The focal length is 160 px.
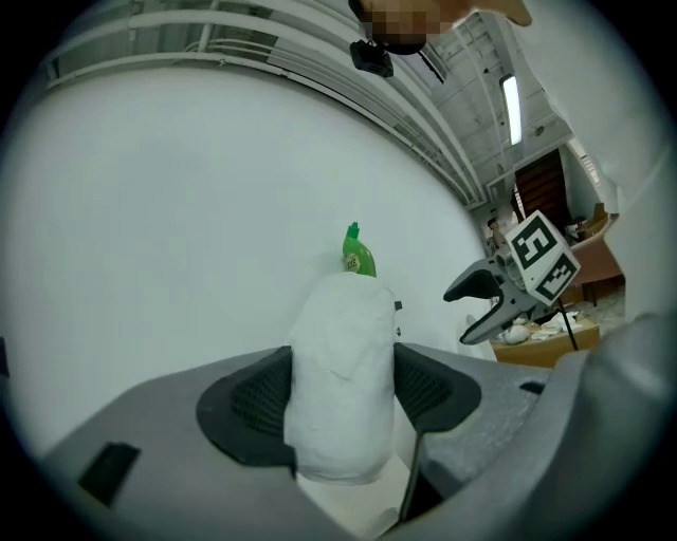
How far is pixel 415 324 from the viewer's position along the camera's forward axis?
1.805 ft

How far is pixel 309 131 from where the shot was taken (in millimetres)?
578

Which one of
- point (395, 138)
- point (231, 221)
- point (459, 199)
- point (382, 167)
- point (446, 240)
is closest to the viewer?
point (231, 221)

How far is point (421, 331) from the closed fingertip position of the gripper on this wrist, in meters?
0.58

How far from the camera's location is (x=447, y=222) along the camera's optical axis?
1.30 meters

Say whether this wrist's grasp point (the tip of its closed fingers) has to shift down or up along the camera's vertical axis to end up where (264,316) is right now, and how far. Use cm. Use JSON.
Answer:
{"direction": "down", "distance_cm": 4.7}

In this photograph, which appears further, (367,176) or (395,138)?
(395,138)

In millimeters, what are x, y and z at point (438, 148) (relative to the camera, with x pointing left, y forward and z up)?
(-1174, 1470, 1426)

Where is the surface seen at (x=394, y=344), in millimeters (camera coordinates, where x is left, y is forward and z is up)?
(-32, 87, -47)

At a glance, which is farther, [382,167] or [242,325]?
[382,167]

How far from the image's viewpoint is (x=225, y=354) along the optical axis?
0.23 meters

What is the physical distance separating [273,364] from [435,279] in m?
0.87

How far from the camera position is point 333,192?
0.52m

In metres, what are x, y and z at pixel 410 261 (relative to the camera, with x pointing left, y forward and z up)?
(-0.308, 0.663, 0.023)

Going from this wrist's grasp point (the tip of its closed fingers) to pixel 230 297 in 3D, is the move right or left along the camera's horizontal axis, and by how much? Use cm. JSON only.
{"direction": "left", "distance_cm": 22.1}

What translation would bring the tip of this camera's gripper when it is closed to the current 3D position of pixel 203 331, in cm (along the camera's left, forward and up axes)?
(25.5, 11.3, -6.4)

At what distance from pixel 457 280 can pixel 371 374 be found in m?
0.27

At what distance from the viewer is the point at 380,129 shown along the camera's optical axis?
1.18 metres

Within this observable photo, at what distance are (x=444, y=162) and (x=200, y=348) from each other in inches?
108.47

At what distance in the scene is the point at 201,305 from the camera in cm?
23.4

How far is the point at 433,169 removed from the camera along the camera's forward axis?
6.114 ft

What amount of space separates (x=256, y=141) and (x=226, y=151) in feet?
0.39

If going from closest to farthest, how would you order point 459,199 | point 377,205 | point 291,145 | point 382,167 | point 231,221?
point 231,221 → point 291,145 → point 377,205 → point 382,167 → point 459,199

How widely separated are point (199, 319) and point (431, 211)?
1374 mm

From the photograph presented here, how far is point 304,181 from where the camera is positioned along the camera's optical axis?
1.519 ft

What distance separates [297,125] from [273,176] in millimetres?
394

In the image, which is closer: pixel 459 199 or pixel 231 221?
pixel 231 221
